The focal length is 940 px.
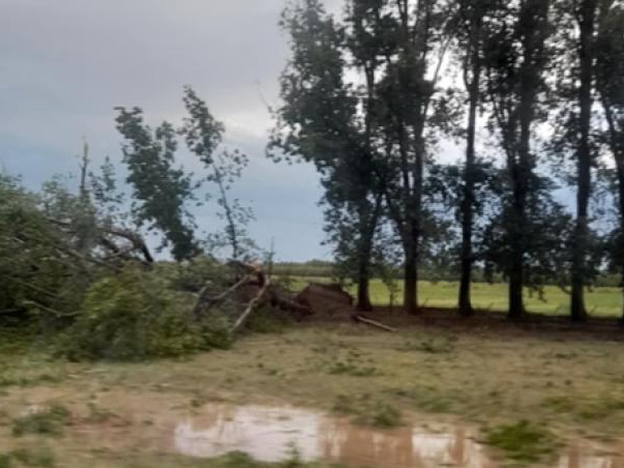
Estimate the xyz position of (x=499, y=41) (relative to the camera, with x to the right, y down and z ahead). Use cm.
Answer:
(398, -408, 1994)

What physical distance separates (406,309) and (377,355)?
815cm

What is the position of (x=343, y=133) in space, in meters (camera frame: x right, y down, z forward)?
(0.68, -2.20, 20.52)

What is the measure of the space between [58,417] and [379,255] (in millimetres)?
13011

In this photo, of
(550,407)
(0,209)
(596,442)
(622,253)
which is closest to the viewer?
(596,442)

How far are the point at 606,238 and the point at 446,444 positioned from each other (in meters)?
12.3

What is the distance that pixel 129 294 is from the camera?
1308 centimetres

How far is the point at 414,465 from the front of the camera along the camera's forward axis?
694 centimetres

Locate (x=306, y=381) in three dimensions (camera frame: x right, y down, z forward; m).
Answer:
(-0.06, 1.72, 11.00)

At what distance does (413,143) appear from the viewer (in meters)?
20.8

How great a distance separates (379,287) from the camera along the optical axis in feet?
70.5

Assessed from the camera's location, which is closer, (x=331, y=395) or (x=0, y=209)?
(x=331, y=395)

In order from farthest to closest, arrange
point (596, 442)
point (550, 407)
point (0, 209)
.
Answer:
point (0, 209) → point (550, 407) → point (596, 442)

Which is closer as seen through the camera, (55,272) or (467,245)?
(55,272)

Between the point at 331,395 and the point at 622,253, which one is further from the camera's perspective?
the point at 622,253

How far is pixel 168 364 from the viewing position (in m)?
12.3

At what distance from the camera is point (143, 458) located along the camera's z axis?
22.7ft

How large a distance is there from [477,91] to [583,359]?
28.1ft

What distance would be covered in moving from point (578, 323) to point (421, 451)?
1401cm

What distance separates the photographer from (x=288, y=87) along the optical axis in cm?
2091

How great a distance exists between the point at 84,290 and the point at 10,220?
155cm

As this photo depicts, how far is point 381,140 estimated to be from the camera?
20.8 m

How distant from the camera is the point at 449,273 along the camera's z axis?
68.2 feet
